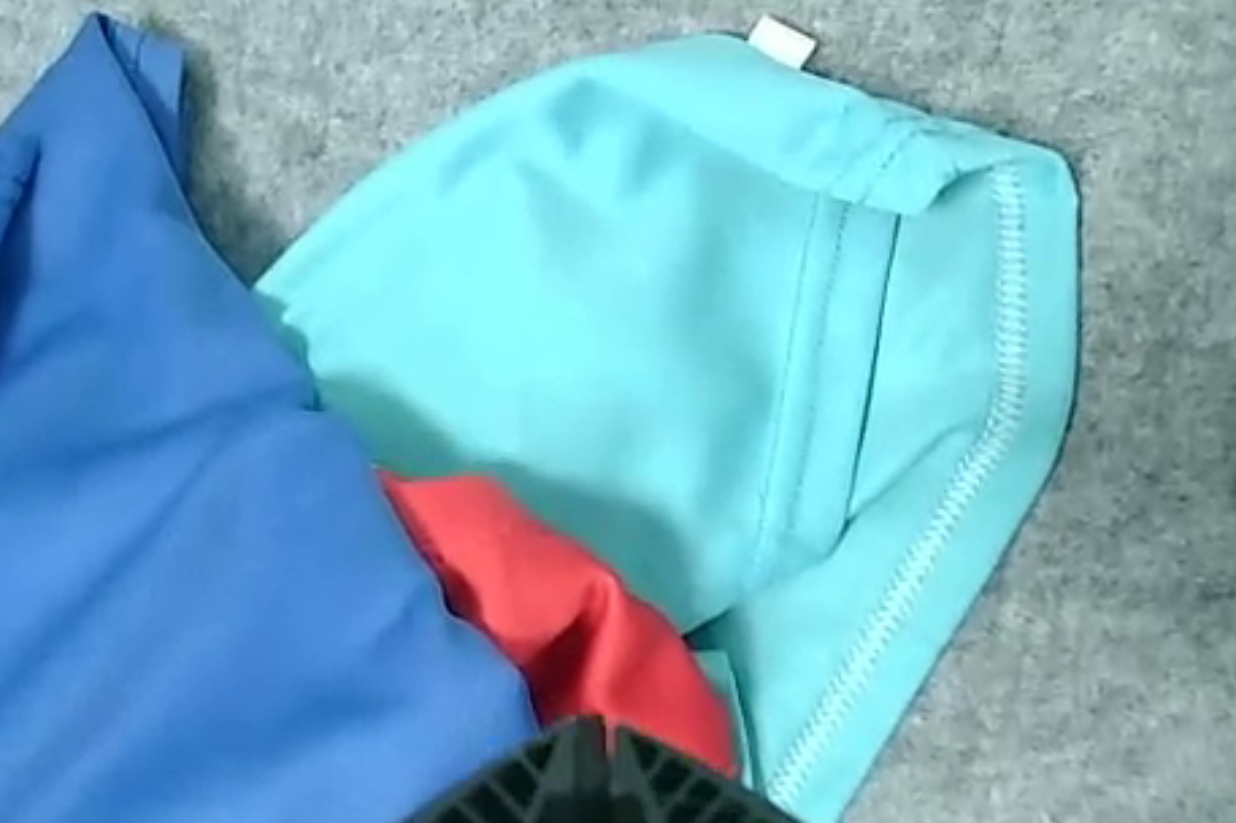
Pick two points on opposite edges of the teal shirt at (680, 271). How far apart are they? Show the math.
Actual size ≈ 13.2 cm
Edge pixels: (486, 101), (1001, 553)
Size in the image = √((1001 − 486)² + (553 − 101)²) = 685 px
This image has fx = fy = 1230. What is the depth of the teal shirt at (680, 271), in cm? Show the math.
Distance from the camera = focal length × actual size ÷ size in the image = 1230 × 13.2 ÷ 685 = 23.7 cm
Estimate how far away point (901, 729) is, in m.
0.241
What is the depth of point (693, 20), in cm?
24.2
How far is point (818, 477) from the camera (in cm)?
23.2
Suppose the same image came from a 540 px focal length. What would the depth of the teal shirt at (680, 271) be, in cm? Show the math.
Distance from the camera = focal length × actual size ÷ size in the image = 540 × 13.2 ÷ 685 = 10.4 cm
